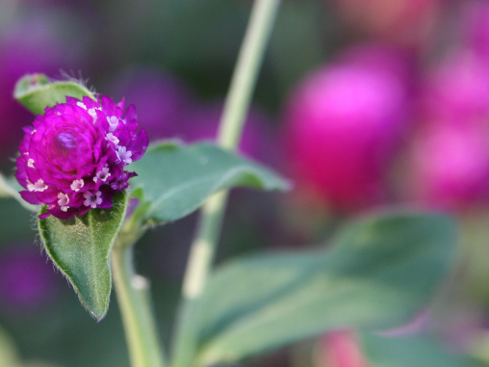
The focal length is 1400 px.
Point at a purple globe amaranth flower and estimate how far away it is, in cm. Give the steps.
Location: (79, 155)
Edge pixels: (24, 198), (134, 112)
Size in pixels = √((134 - 24)² + (198 - 112)²) = 140 px
Real size ≈ 2.0 cm
Depth = focal length · real size / size in pixels = 1400 · 2.0 / 140 = 20.0 cm
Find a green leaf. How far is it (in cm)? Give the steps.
Location: (325, 287)
Edge pixels: (190, 326), (455, 243)
Size in pixels = √((455 - 190)² + (326 - 243)²) = 278 px
Real size ≈ 5.2 cm
Depth = focal length · real size / size in pixels = 1400 · 5.2 / 278 = 26.2 cm
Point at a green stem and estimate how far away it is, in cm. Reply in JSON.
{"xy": [229, 144], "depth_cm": 24.5}
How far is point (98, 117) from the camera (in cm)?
20.5
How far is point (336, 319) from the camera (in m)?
0.249
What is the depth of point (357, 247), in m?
0.268
